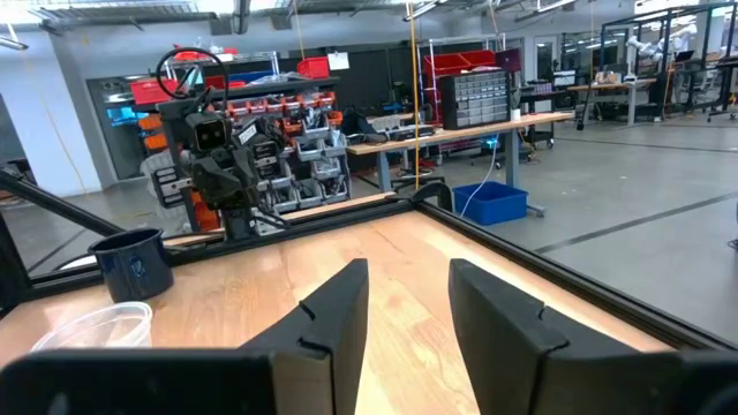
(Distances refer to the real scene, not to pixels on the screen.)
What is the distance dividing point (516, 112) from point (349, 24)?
3294 millimetres

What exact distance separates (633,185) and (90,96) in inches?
259.71

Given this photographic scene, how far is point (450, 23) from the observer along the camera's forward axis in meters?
5.35

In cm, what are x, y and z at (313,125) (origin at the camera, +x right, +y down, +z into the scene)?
(-36.3, -54.6, 234.9)

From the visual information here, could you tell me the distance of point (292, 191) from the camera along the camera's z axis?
2.37 m

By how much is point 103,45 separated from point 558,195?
19.340ft

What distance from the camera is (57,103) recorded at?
470.7 cm

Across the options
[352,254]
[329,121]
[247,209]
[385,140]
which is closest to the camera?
[352,254]

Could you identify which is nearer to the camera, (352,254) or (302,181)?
(352,254)

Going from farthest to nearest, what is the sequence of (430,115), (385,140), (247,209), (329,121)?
(430,115) → (385,140) → (329,121) → (247,209)

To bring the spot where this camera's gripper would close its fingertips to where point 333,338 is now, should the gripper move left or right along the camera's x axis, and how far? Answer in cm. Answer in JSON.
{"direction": "left", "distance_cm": 1.7}

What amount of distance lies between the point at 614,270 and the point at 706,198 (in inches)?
64.52

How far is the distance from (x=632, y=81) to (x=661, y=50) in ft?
1.58

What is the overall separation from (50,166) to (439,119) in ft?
16.45

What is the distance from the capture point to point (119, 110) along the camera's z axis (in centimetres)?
511.9

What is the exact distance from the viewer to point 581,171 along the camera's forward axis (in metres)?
4.24

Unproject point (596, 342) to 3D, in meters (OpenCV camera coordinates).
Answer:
(0.037, 0.021, 0.060)

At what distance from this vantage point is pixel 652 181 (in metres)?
3.60

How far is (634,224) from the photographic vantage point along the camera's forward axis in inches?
106.61

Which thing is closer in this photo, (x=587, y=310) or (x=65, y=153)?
(x=587, y=310)

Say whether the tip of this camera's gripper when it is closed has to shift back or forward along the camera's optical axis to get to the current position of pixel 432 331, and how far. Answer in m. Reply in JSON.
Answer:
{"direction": "forward", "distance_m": 0.294}

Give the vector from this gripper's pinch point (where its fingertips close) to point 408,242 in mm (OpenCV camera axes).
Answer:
(55, 35, 542)

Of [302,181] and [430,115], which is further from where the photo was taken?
[430,115]

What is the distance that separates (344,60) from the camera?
4550 millimetres

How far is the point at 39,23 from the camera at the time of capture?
4534 mm

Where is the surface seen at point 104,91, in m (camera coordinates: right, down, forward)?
(-3.622, -1.637, 5.036)

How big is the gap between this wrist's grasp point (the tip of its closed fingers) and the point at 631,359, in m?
0.07
